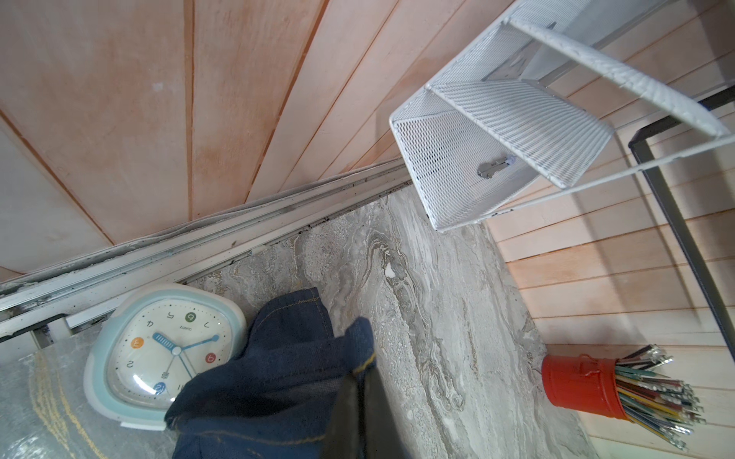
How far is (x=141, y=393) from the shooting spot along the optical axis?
7.66 inches

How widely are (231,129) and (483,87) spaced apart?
249 millimetres

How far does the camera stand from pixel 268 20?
0.133 m

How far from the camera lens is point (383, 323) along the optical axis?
359mm

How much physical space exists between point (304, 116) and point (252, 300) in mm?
184

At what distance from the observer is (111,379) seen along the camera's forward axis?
0.187m

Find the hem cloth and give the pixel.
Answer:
[278,378]

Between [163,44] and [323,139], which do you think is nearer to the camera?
[163,44]

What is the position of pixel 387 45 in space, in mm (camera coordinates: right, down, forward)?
(21, -138, 198)

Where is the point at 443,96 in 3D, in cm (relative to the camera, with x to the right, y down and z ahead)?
(6.9, -10.9, 21.3)

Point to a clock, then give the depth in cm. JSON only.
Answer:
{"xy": [159, 349], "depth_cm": 20.7}

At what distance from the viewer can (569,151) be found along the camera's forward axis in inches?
8.93

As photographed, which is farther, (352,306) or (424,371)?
(424,371)

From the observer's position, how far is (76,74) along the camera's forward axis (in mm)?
111

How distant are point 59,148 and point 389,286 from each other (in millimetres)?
337

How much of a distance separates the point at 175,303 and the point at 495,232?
0.605m

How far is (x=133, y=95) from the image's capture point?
133mm

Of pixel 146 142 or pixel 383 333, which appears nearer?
pixel 146 142

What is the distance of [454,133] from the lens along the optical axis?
12.88 inches
